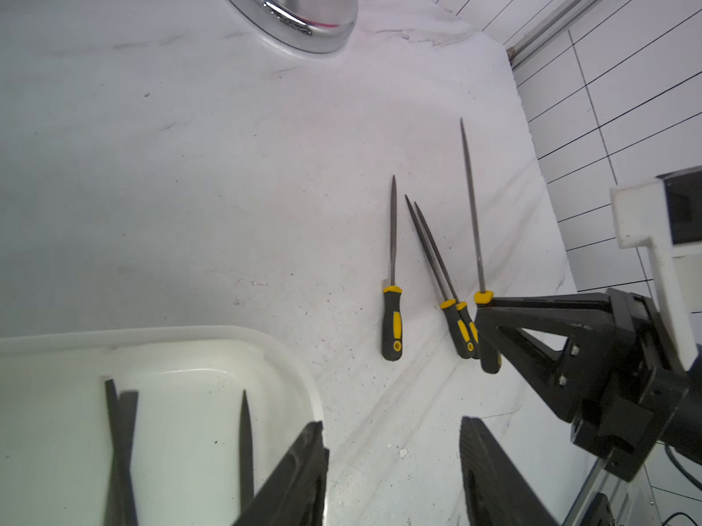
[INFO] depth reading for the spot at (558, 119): 533 millimetres
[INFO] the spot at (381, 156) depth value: 319 millimetres
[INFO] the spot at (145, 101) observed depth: 212 millimetres
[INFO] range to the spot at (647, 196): 116 millimetres
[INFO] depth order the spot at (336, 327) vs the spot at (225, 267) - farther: the spot at (336, 327)
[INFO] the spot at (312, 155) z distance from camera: 272 millimetres
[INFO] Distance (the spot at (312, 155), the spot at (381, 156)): 85 millimetres
